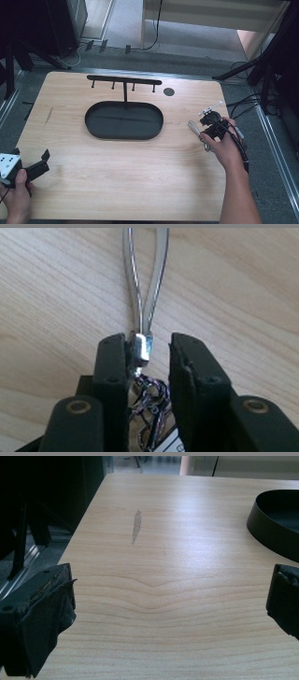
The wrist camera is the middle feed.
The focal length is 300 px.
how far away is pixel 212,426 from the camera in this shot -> 8.0 cm
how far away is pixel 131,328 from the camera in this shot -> 16.1 cm
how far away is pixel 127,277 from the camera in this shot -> 16.1 cm
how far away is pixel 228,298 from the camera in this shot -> 17.6 cm
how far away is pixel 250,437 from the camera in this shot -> 6.3 cm
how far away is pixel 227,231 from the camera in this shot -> 17.7 cm
